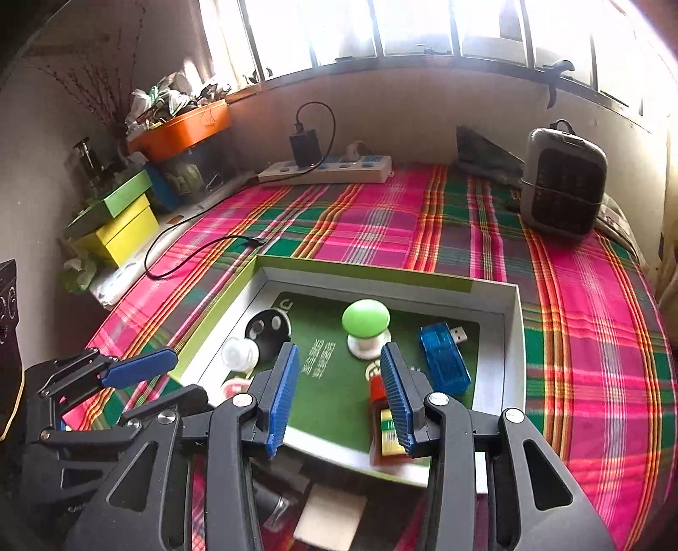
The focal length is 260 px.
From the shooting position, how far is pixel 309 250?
30.2 centimetres

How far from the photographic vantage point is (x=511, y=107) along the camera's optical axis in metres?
0.293

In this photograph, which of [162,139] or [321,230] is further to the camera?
[162,139]

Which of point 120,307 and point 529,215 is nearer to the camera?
point 529,215

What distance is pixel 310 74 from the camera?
0.402m

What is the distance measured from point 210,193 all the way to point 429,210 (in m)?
0.495

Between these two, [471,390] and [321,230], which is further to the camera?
[321,230]

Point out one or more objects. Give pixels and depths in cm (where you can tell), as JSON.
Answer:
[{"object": "green cardboard box tray", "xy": [510, 335], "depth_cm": 16.2}, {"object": "black cable", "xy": [191, 254]}, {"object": "white round lid", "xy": [239, 354], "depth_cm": 18.6}, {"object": "green-capped mushroom toy", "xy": [365, 324], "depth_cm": 17.6}, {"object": "grey heater", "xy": [559, 182]}, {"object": "power strip", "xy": [326, 169], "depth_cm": 42.8}]

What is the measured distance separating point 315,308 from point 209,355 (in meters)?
0.106

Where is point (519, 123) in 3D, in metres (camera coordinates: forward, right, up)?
(0.305, 0.316, 0.279)

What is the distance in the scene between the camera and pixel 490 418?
0.069 meters

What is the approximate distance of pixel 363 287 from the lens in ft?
0.746

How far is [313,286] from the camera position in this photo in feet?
0.827

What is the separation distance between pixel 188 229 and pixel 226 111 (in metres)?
0.325

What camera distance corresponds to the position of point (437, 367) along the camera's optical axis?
158mm

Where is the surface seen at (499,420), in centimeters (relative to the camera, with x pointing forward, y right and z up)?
(6.6, 5.4, -4.5)

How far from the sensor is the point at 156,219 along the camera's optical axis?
0.520 meters

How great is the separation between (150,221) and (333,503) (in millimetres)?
607
